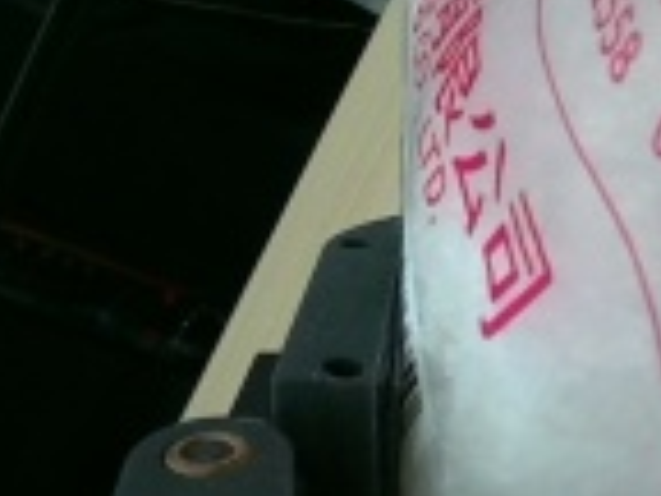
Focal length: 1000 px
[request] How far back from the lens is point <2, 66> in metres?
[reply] That's 1.6 metres.
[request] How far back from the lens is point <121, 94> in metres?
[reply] That's 1.5 metres.
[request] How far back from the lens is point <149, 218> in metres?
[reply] That's 1.5 metres.
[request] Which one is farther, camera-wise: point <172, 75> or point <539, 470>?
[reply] My answer is point <172, 75>.
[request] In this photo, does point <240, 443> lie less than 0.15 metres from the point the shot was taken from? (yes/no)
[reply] yes
